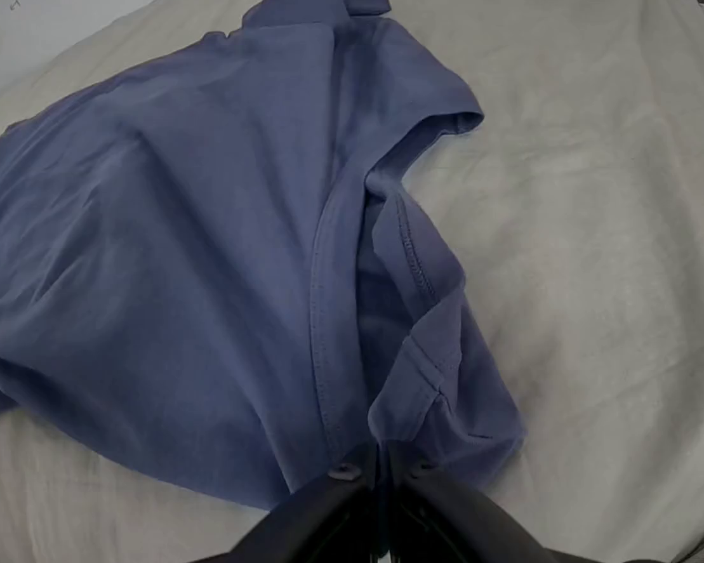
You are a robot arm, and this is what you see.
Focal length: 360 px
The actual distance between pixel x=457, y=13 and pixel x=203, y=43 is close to 24.7 centimetres.
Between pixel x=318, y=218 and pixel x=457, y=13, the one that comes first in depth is pixel x=318, y=218.
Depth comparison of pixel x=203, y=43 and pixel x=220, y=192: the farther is pixel x=203, y=43.
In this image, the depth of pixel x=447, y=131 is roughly 18.8 centimetres.
